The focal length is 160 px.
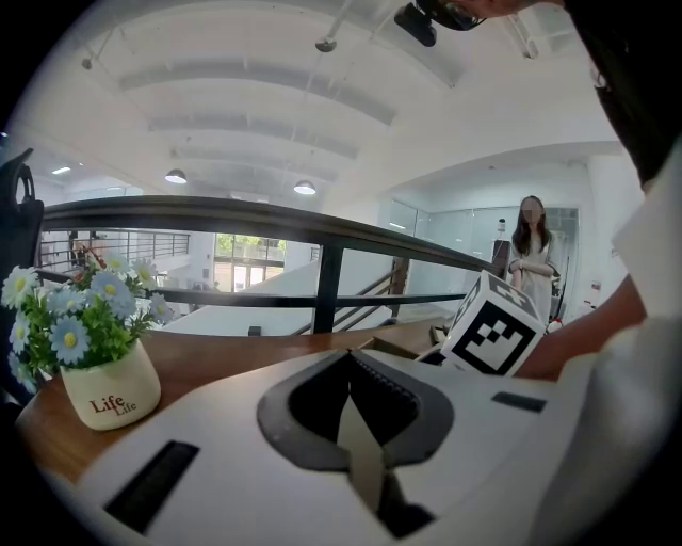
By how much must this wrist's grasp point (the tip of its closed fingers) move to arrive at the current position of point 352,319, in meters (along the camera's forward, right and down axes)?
(2.133, 0.107, 0.634)

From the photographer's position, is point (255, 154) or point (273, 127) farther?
point (255, 154)

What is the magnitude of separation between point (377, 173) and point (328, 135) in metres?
1.648

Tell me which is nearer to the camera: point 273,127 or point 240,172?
point 273,127

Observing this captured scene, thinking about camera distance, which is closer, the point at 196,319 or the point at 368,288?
the point at 196,319

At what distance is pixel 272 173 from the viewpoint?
4.497 metres

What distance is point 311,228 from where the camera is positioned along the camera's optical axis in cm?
37.7

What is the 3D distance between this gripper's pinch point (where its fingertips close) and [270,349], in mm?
269

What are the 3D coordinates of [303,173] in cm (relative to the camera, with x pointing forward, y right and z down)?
(455.3, -129.6, -310.9)

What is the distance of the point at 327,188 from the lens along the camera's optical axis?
5490 millimetres

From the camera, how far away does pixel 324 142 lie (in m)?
3.392

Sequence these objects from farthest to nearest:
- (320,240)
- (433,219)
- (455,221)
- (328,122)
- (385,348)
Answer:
(433,219) → (455,221) → (328,122) → (320,240) → (385,348)

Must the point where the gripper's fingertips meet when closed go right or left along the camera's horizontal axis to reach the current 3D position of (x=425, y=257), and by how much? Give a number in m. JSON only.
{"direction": "right", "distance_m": 0.307}

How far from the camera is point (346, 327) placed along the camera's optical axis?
2167 mm

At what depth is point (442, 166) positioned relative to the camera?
64.84 inches

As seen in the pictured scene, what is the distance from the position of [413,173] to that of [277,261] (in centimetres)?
637.7

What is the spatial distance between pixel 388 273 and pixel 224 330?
2.399m

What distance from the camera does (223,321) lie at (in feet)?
5.193

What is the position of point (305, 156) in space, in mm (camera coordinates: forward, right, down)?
(3865, -1083, -3216)

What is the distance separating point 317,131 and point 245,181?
325.2 centimetres

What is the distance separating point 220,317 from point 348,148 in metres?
4.595

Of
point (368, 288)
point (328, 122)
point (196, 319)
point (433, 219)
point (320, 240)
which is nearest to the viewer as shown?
point (320, 240)

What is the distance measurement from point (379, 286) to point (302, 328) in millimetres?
1324

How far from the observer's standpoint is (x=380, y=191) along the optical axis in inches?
112.27

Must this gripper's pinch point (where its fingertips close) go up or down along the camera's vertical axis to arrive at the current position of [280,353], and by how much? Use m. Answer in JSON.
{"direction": "down", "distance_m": 0.113}

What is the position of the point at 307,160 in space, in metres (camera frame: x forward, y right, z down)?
(4.089, -1.069, -3.236)

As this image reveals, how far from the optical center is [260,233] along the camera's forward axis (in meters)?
0.340
